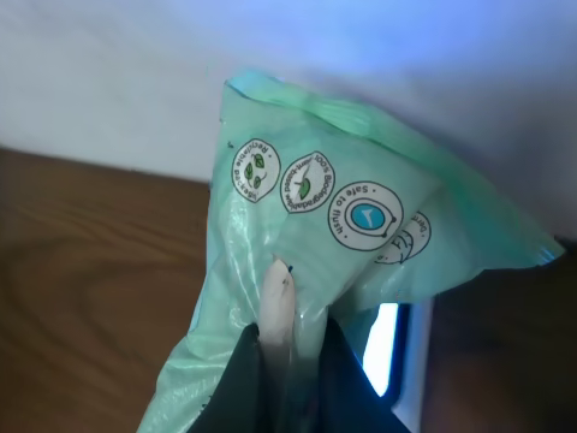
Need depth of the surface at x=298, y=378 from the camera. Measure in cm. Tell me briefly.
Roughly 7.7 cm from the viewpoint.
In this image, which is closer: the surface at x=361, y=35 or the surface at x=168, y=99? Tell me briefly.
I'd say the surface at x=361, y=35.
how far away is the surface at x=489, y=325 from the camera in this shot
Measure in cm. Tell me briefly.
Roughly 22.3 cm.
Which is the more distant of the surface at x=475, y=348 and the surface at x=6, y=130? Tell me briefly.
The farther one is the surface at x=6, y=130.
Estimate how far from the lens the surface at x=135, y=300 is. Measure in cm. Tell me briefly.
That's 27.5 cm.
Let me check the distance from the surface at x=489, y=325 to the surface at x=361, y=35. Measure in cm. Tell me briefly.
Just about 17.5 cm.
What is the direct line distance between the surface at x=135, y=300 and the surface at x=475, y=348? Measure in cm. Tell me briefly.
They're about 22.1 cm apart.
